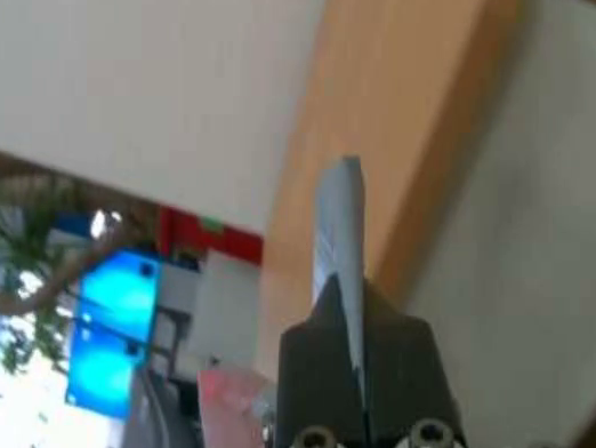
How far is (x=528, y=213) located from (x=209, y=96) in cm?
43.8

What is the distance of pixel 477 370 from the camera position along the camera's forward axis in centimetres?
31.4

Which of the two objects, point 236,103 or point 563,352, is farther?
point 236,103

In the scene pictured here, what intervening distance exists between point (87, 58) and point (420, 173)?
48.6 centimetres

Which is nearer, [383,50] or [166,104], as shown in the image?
[383,50]

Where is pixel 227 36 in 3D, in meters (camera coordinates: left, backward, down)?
(0.074, -0.595, -0.149)

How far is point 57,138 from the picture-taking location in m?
0.66

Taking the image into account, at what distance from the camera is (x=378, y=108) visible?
29.3cm

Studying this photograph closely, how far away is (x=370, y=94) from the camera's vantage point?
1.031 feet

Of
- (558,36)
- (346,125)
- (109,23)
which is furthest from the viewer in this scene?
(109,23)

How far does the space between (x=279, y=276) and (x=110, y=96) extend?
0.26 m

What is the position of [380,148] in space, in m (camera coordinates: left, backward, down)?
(-0.041, -0.276, -0.028)

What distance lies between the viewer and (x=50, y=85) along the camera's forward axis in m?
0.62

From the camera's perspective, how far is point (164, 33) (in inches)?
23.38

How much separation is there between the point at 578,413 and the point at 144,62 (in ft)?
1.60

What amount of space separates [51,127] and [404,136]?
0.53 meters

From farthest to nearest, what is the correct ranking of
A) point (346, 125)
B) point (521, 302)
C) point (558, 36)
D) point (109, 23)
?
point (109, 23), point (346, 125), point (521, 302), point (558, 36)

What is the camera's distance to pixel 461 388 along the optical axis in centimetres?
32.2

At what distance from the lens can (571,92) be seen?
0.23 metres

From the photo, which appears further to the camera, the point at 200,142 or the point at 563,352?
the point at 200,142

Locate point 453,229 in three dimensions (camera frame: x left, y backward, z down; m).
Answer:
(-0.073, -0.258, 0.002)

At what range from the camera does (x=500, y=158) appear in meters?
0.24

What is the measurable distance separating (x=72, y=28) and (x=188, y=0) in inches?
5.01
